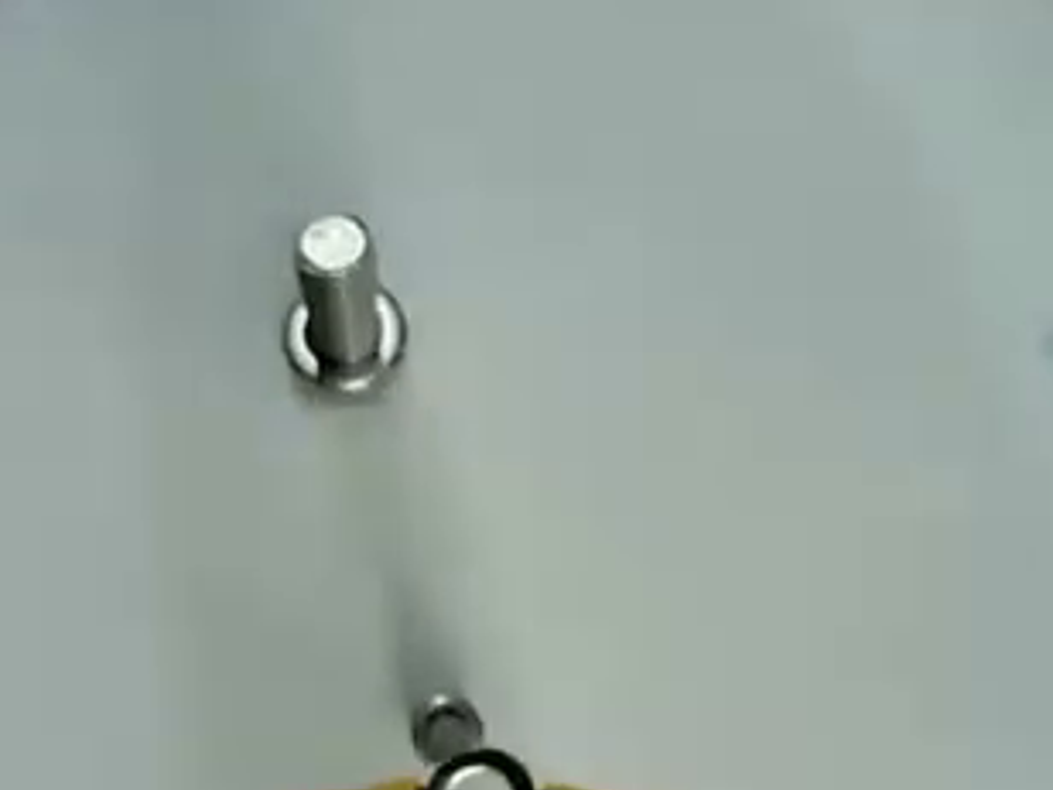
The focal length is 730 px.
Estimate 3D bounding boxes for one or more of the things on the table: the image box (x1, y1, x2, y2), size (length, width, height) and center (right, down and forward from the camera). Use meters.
- silver metal bolt: [284, 215, 407, 397], [0.033, 0.025, 0.067], [-0.049, -0.021, 0.189] m

